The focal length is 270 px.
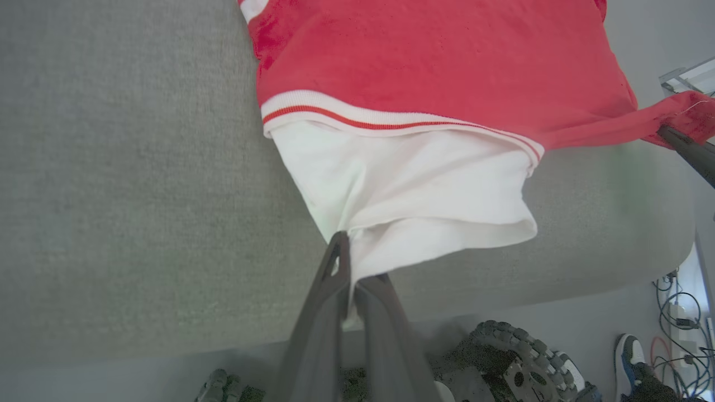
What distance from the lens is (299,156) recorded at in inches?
6.02

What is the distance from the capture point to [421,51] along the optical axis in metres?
0.200

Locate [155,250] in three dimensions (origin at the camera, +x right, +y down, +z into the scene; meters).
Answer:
(-0.109, 0.021, 0.144)

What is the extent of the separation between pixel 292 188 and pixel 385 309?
116 millimetres

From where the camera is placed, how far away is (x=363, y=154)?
0.524ft

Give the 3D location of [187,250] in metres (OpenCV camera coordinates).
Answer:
(-0.095, 0.021, 0.150)

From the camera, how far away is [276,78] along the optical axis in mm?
159

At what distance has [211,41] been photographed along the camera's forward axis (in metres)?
0.155

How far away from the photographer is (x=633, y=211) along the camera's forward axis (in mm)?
323

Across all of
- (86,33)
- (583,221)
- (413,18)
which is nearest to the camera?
(86,33)

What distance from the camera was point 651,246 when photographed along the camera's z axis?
335mm

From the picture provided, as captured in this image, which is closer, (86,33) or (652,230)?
(86,33)

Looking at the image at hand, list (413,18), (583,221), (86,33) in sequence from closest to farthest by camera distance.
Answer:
(86,33)
(413,18)
(583,221)

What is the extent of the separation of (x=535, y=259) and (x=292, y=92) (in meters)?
0.251

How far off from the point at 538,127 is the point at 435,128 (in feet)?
0.400

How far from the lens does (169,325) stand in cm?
14.8

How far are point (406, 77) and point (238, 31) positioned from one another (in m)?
0.112

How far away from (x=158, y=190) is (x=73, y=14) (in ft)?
0.337

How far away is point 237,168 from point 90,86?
82 millimetres

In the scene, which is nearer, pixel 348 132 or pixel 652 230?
pixel 348 132

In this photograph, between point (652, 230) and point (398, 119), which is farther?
point (652, 230)

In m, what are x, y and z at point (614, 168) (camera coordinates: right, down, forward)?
(0.299, -0.052, 0.310)

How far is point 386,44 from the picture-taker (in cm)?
18.8
